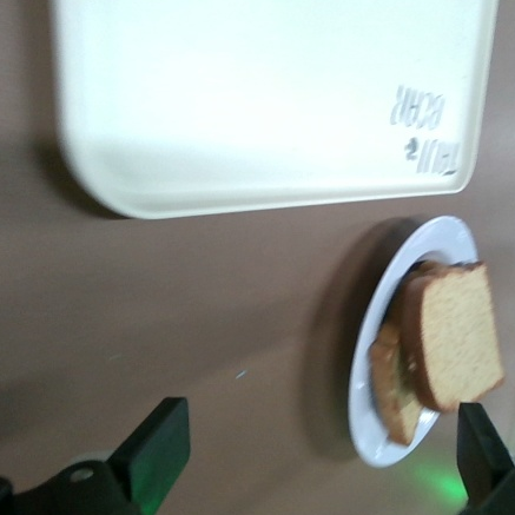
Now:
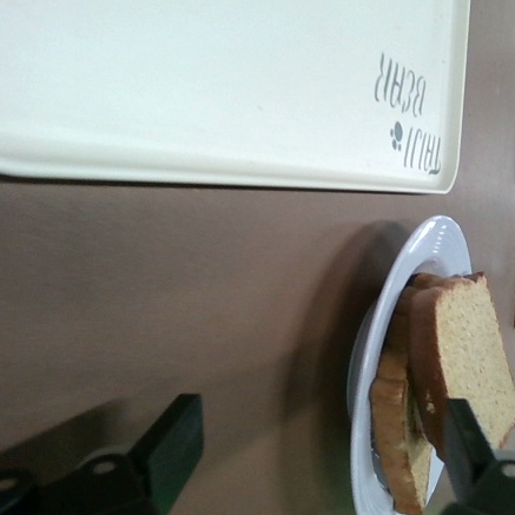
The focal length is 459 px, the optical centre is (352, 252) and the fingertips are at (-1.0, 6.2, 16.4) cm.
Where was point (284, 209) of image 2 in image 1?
[310, 217]
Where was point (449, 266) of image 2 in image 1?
[453, 255]
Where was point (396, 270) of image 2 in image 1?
[395, 262]
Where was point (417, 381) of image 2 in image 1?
[405, 346]
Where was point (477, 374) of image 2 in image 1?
[458, 345]
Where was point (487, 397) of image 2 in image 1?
[465, 364]
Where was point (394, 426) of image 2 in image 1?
[385, 377]
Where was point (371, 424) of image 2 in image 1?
[369, 375]
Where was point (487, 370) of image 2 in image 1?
[469, 343]
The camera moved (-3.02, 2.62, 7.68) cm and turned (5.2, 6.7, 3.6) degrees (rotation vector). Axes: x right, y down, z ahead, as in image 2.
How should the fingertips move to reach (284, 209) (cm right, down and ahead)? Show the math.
In image 1: (310, 217)
Lens distortion: small
Corrected for the turn = (310, 217) rotated by (-5.2, -6.7, -3.6) degrees = (254, 263)
Shift in y = 263 - 209 = 54 px
Pixels from centre = 263 - 252 = 11 px
Depth = (focal length · move down - pixels from centre · move ahead) / shift = (459 · 2.62 - 11 · 7.68) / 54 = (1202.58 - 84.48) / 54 = 1118.1 / 54 = 20.7 cm
Right of the camera = (x - centre x) · depth / focal length = (284 - 352) · 20.7 / 459 = -3.1 cm
Down from the camera = (y - centre y) · depth / focal length = (209 - 252) · 20.7 / 459 = -1.9 cm
Offset = (right, down, depth) - fingertips = (-3.1, -1.9, 20.7) - (-1.0, 6.2, 16.4) = (-2.1, -8.1, 4.3) cm
Is that point where the fingertips would close? no
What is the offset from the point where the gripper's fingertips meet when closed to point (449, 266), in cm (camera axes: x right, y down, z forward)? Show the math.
In image 1: (453, 255)
Lens distortion: small
Corrected for the turn = (453, 255) rotated by (-5.2, -6.7, -3.6) degrees = (399, 292)
Shift in x = 399 - 449 = -50 px
Pixels from centre = 399 - 352 = 47 px
Depth = (focal length · move right - pixels from centre · move ahead) / shift = (459 · (-3.02) - 47 · 7.68) / (-50) = (-1386.18 - 360.96) / (-50) = -1747.14 / (-50) = 34.9 cm
Right of the camera = (x - centre x) · depth / focal length = (449 - 352) · 34.9 / 459 = 7.4 cm
Down from the camera = (y - centre y) · depth / focal length = (266 - 252) · 34.9 / 459 = 1.1 cm
Offset = (right, down, depth) - fingertips = (7.4, 1.1, 34.9) - (-1.0, 6.2, 16.4) = (8.4, -5.1, 18.5) cm
Is that point where the fingertips would close? no
